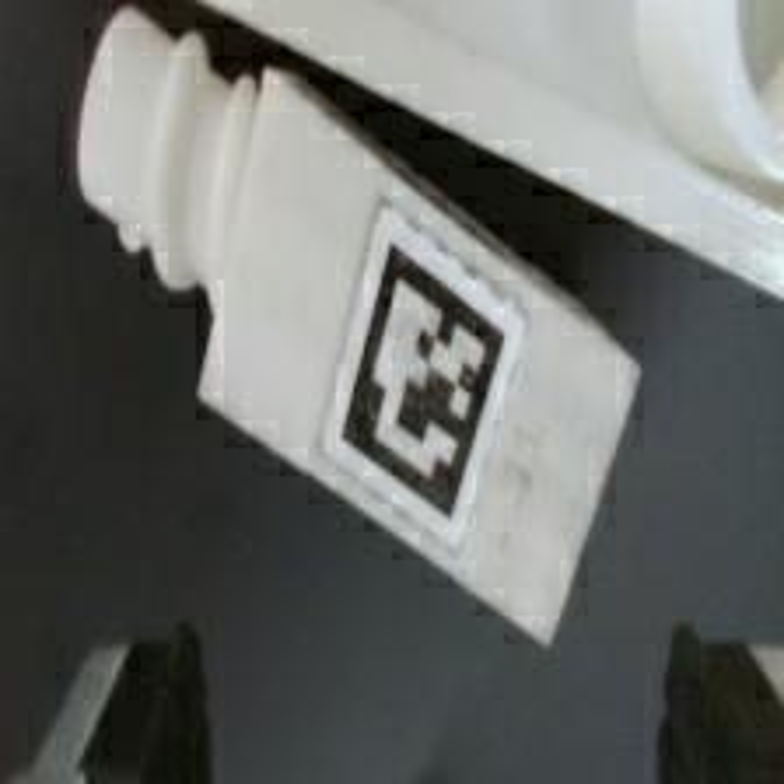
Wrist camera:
<question>Tell me if the black-and-white tag seen at 432,351 would slide into a 4 centimeters opening without touching the sides.</question>
<answer>Yes.</answer>
<question>Depth reading at the black-and-white tag seen at 432,351?</question>
<answer>Roughly 8.7 centimeters.</answer>
